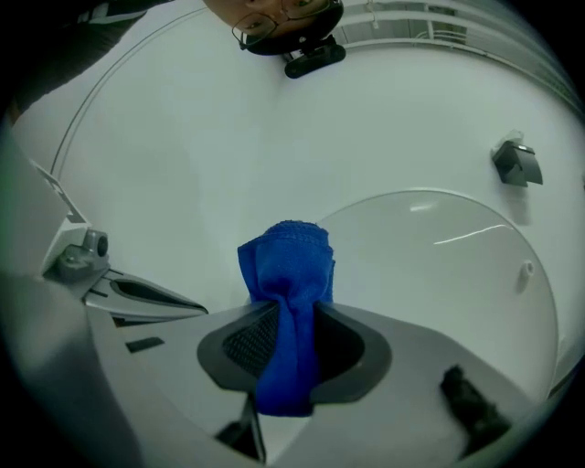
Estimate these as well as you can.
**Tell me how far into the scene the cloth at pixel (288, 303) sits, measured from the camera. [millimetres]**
95mm

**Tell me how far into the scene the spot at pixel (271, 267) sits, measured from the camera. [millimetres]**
102mm

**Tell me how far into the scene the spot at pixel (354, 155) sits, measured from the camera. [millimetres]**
420mm

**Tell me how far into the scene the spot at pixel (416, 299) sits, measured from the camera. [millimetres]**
266mm

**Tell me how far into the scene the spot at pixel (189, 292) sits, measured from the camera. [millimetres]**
398mm

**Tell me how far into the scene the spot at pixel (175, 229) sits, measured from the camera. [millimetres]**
384mm

